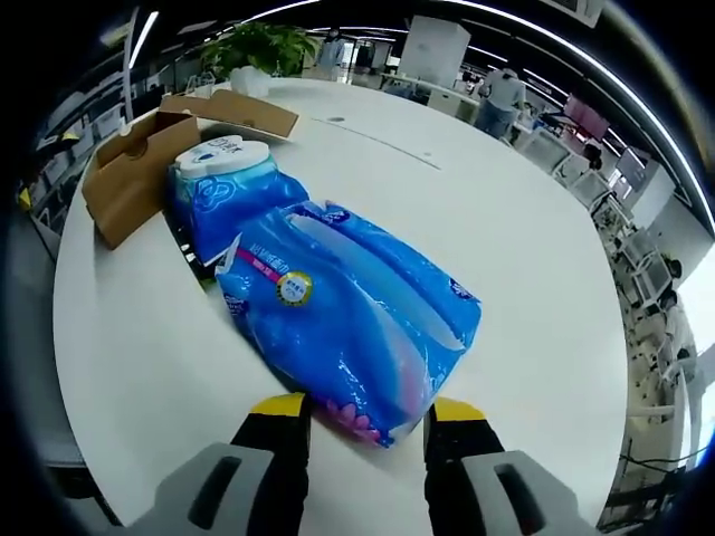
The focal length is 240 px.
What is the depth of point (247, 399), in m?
0.114
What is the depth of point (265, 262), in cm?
11.3
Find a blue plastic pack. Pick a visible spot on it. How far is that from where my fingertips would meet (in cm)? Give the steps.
Where the fingertips would meet: pixel (388, 383), depth ≈ 12.8 cm
Blue plastic pack: pixel (341, 306), depth ≈ 10.2 cm
Ahead = object depth - fingertip depth = 10.2 - 12.8 = -2.6 cm
Right of the fingertips ≈ -2.3 cm
Down from the fingertips ≈ -4.7 cm
Straight-line distance = sqrt(ahead^2 + right^2 + down^2) = sqrt((-2.6)^2 + (-2.3)^2 + (-4.7)^2) = 5.8 cm
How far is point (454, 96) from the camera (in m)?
2.044
